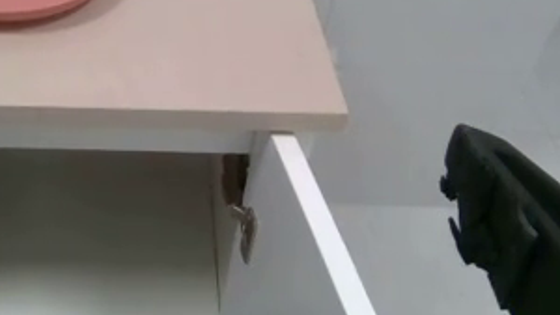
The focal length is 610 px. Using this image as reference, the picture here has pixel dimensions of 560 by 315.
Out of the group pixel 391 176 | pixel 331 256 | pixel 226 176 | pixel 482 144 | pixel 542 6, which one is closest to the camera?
pixel 482 144

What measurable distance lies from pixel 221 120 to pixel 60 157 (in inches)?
18.77

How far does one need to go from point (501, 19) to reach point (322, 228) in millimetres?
915

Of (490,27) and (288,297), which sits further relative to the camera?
(490,27)

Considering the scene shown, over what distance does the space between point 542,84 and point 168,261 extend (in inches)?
55.73

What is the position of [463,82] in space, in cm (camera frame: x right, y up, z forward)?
(35.7, 14.8, 128.8)

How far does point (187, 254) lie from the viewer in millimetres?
748

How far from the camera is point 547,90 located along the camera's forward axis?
1.811m

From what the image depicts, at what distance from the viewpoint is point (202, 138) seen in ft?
1.471

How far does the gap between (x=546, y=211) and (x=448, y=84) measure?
122.4 centimetres

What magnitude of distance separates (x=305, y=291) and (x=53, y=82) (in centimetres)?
22.2

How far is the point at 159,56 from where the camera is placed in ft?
1.456

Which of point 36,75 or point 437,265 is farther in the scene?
point 437,265

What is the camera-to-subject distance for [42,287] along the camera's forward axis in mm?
683

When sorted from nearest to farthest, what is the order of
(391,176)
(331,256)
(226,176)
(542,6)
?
(331,256)
(226,176)
(542,6)
(391,176)

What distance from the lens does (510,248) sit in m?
0.109

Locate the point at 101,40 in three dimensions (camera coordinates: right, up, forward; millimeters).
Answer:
(-137, 90, 449)

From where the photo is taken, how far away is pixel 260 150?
45.6cm

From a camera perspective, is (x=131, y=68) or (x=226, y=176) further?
(x=226, y=176)

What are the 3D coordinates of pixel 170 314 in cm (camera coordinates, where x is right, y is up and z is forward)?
(-12.8, -18.2, 69.2)

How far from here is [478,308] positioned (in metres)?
1.271

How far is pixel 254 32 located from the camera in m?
0.484

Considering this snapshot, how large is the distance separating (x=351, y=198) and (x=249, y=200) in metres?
1.029
